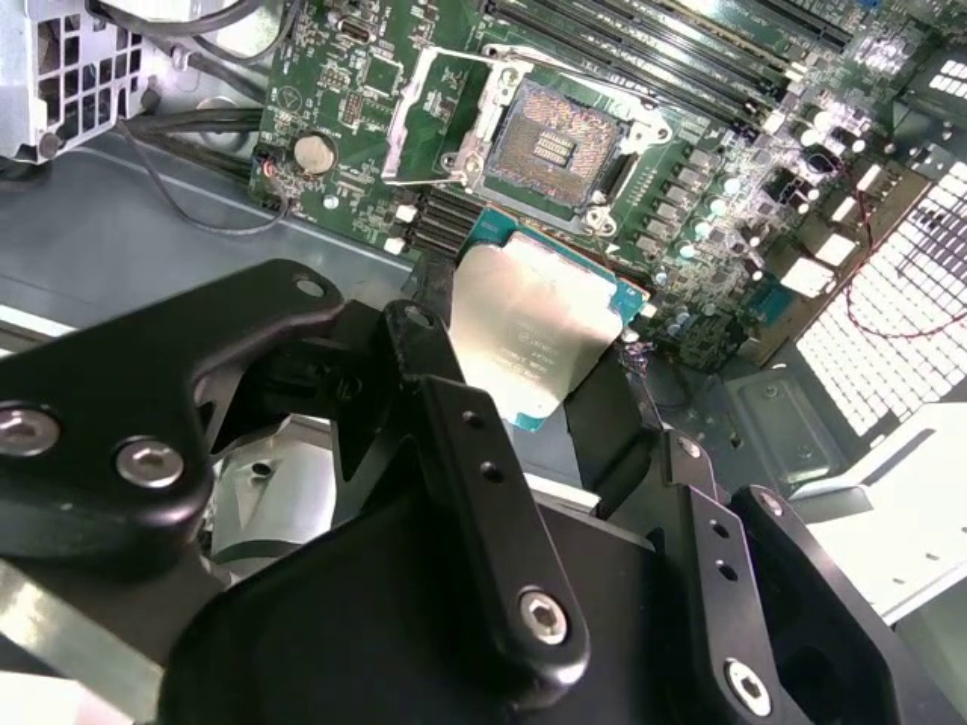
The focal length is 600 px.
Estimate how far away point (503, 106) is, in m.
0.291
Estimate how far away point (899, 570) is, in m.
0.443
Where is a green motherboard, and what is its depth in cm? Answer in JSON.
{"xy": [757, 89], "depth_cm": 28.4}
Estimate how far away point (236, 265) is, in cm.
28.1
